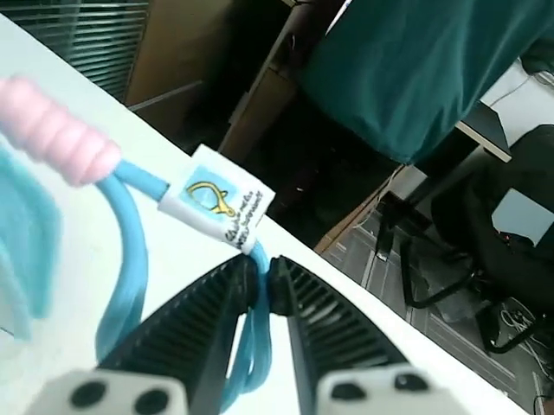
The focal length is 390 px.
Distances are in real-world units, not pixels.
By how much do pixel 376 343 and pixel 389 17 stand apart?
78.3 centimetres

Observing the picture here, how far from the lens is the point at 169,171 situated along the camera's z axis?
1.440 ft

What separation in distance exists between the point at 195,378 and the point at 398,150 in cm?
86.8

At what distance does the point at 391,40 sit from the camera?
0.766m

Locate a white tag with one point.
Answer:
(217, 199)

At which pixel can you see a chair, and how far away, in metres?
(485, 252), 1.634 metres

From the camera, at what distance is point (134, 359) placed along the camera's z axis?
86mm

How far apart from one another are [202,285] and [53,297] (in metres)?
0.227

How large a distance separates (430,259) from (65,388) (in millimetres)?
2214

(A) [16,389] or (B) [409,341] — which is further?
(B) [409,341]

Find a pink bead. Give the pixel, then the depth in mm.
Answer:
(56, 130), 125 mm

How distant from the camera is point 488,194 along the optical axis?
5.529 ft

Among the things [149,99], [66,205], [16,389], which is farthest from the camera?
[149,99]

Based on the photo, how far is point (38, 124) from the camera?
12.3 cm

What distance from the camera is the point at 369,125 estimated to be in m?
0.852

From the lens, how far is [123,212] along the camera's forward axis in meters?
0.136

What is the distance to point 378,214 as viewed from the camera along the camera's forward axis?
7.275 ft

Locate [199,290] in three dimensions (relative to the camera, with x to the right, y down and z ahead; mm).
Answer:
(-25, 24, 116)

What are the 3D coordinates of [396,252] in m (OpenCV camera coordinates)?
(0.592, 0.235, 2.064)

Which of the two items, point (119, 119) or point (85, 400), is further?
point (119, 119)
